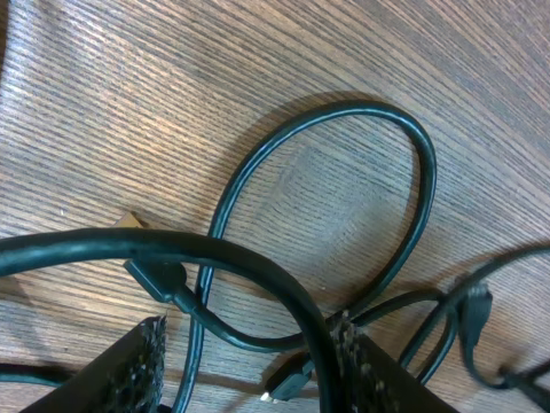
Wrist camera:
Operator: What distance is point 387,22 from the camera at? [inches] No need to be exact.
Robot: Roughly 5 in
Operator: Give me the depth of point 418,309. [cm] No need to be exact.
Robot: Roughly 20 cm
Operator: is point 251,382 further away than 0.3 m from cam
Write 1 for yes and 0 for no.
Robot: 0
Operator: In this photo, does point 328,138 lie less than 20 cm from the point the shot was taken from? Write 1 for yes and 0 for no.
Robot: 1
